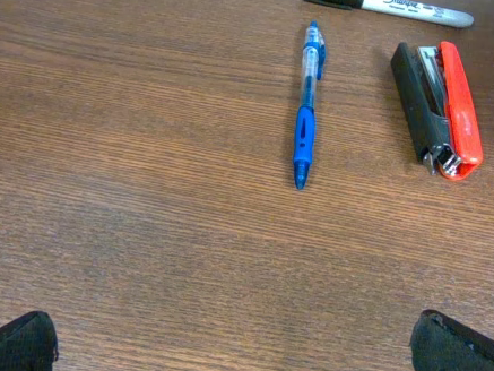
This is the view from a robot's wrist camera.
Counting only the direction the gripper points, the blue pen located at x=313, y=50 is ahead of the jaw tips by 8.1 inches.
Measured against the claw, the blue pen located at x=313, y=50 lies right.
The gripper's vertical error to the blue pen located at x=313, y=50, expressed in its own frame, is 2.1 inches up.
